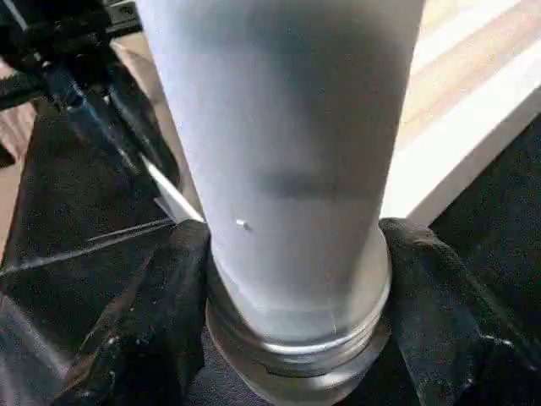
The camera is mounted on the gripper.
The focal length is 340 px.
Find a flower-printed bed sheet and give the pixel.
not found

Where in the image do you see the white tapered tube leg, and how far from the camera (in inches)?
287,161, 2.2 inches

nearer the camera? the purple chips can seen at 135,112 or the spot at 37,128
purple chips can not visible

